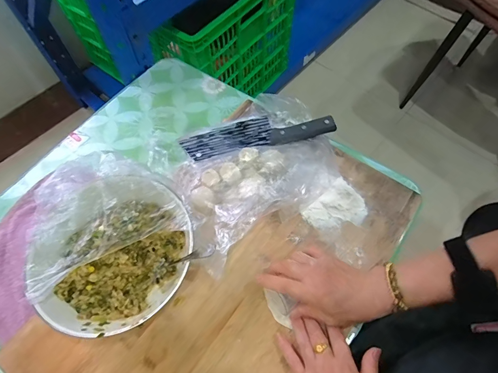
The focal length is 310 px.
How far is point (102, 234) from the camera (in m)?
0.370
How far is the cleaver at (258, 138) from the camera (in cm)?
55.6
